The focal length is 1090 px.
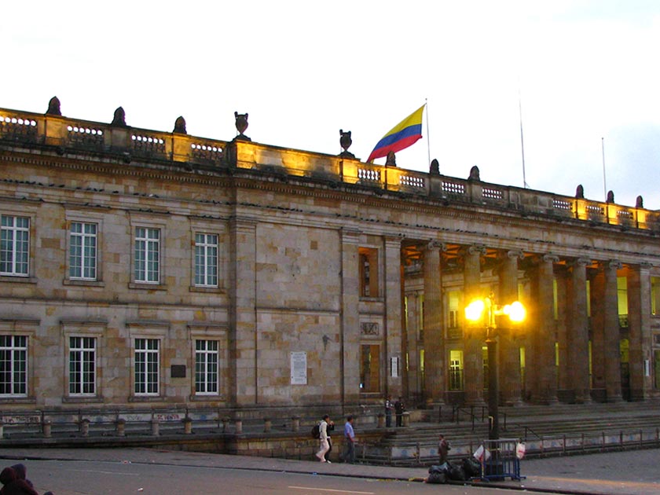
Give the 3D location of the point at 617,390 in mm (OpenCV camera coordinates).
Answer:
(14728, 7314, 55929)

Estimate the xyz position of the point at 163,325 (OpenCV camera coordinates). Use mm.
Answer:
(-6026, 2822, 39586)

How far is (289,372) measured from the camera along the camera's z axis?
4215cm

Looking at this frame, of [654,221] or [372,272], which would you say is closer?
[372,272]

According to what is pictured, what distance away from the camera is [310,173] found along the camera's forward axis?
4445 cm

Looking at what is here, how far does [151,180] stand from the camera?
3991 cm

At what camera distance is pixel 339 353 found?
1717 inches

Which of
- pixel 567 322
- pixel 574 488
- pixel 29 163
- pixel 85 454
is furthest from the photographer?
pixel 567 322

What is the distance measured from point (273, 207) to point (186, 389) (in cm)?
790

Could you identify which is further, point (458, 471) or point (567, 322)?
point (567, 322)

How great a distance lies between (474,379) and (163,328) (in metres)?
15.8

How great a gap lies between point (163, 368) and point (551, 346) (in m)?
22.0

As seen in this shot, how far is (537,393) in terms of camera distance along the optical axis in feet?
175

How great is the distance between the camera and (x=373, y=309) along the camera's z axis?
45636 millimetres

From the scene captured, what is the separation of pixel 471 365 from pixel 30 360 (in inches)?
816

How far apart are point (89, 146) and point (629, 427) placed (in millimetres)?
26746

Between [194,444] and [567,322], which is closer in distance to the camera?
[194,444]

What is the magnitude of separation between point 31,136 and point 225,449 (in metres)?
12.5

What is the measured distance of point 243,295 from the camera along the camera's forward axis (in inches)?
1627

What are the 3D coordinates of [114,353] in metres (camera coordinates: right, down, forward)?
(-7.54, 3.69, 38.36)

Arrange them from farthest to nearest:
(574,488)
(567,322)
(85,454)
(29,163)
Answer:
(567,322) → (29,163) → (85,454) → (574,488)

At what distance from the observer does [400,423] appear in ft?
140

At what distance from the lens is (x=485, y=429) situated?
43.9 m
